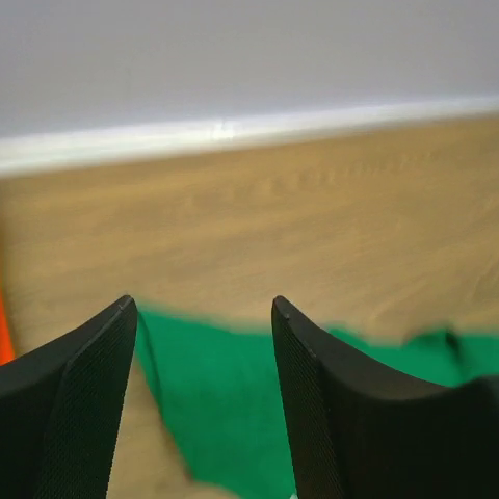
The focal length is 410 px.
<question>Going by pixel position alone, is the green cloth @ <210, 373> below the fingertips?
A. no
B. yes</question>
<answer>B. yes</answer>
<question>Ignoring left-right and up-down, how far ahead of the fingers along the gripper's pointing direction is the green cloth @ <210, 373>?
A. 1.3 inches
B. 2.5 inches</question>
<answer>B. 2.5 inches</answer>
